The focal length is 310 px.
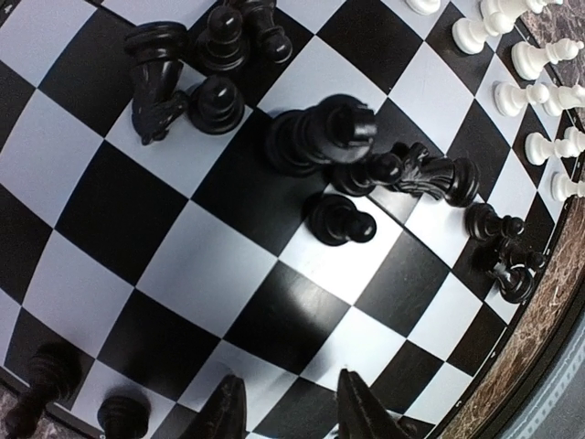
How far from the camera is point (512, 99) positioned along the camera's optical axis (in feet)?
0.33

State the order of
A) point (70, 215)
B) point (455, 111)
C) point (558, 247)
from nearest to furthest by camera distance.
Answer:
point (70, 215), point (455, 111), point (558, 247)

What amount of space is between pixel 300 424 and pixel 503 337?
114mm

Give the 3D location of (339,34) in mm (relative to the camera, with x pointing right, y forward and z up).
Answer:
(18, 90, 61)

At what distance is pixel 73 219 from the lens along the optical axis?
0.08m

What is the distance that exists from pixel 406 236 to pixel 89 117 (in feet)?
0.36

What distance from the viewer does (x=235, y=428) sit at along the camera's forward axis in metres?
0.07

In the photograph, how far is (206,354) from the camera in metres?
0.09

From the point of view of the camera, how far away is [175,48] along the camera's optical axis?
0.229 ft

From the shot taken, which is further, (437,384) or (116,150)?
(437,384)

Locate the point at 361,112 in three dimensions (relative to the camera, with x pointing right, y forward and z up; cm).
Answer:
(1.2, 4.8, 1.8)

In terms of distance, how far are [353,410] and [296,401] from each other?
41 millimetres

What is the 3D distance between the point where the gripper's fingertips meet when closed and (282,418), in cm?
2.4

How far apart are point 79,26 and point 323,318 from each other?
0.409 feet

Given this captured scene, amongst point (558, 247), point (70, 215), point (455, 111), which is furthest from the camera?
point (558, 247)

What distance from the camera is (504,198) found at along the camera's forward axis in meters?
0.12

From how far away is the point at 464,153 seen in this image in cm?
10.7

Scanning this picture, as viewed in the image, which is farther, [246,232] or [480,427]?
[480,427]

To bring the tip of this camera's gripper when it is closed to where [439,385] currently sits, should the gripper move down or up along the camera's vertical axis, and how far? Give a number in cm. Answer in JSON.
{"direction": "down", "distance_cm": 2.4}

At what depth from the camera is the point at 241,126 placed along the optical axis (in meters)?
0.09

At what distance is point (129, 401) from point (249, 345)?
1.92 inches

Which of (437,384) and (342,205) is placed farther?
(437,384)

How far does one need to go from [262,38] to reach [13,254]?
10.1 cm

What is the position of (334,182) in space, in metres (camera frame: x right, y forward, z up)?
(0.015, 0.092, 0.011)

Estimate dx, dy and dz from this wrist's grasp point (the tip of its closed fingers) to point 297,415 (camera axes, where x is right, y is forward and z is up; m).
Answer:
(0.002, 0.013, -0.021)

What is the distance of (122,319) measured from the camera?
0.09 meters

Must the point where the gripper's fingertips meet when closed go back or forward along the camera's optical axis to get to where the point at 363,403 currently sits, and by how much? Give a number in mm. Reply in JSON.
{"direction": "back", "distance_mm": 22}
